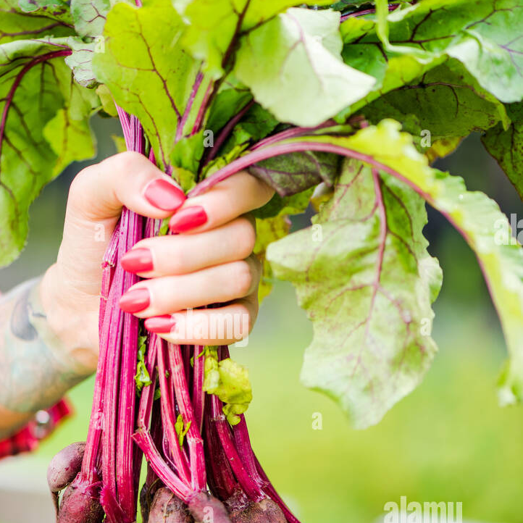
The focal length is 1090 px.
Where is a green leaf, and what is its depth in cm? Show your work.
Pixel: (364, 293)
Opposite edges: (360, 162), (368, 426)
Apparent size = √((368 - 360)² + (426 - 162)²) = 264 px
Real size ≈ 10.7 cm
Depth = focal length · real size / apparent size = 1090 · 10.7 / 264 = 44.2 cm
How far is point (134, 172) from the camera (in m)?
0.47
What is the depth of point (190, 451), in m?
0.48
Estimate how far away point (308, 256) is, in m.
0.45
